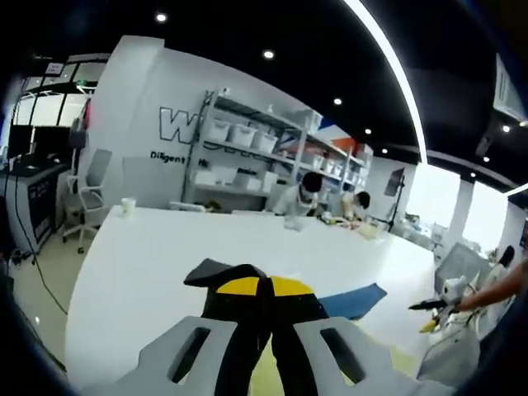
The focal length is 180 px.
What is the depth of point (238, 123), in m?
2.60
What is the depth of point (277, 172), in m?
3.22
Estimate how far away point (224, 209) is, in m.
2.77
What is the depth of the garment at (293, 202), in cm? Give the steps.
Physical span ≈ 34.6 cm
Opposite edges: (281, 196), (310, 210)
Span in pixels = √((310 − 281)² + (210 − 196)²) = 32 px
Distance from the camera = focal length × physical span / span in pixels = 180 × 34.6 / 32 = 194.6 cm
